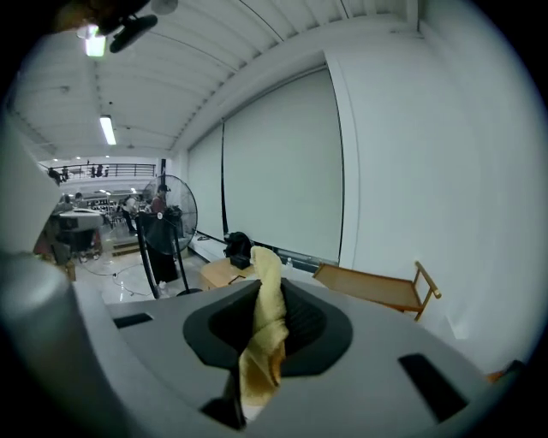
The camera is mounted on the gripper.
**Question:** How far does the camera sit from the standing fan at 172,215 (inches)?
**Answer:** The camera is 43.0in from the standing fan at 172,215.

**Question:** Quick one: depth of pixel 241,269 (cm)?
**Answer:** That's 127.4cm.

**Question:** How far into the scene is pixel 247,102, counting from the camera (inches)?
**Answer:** Around 57.8in.

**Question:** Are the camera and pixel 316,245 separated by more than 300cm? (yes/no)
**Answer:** no

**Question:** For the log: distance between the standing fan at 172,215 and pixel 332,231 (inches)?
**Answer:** Close to 60.7in.

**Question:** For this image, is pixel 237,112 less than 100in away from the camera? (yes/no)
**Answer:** yes

